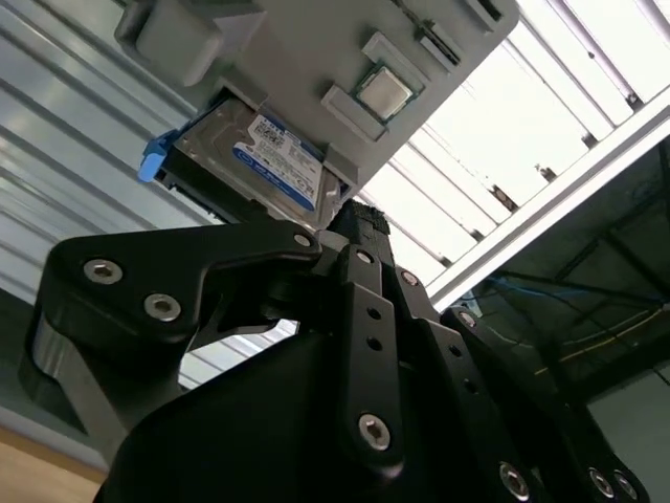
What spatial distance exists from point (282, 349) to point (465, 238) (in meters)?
0.339

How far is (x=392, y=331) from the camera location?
9.4 cm

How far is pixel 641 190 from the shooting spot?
4.017 feet

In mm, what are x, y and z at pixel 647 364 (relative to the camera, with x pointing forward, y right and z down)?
(1446, 1108, 408)

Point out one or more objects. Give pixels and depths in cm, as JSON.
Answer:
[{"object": "disk", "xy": [274, 161], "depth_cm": 26.1}]

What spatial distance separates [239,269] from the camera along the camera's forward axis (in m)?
0.098

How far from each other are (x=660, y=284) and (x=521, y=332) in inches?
19.48

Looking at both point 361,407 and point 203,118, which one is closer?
point 361,407

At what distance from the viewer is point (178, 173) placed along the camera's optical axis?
0.203 metres

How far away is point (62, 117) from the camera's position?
0.347 metres

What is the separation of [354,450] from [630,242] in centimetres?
156.5

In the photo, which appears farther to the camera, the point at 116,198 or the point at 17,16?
the point at 116,198

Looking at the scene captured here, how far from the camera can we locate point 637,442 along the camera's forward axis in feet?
4.669

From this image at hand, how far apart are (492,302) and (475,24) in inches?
50.41

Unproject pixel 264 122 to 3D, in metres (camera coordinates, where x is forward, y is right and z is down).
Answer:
(0.296, -0.049, -0.090)

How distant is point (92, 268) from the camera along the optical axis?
7.4 centimetres

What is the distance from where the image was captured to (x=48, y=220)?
0.400 metres

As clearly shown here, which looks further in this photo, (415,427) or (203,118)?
(203,118)
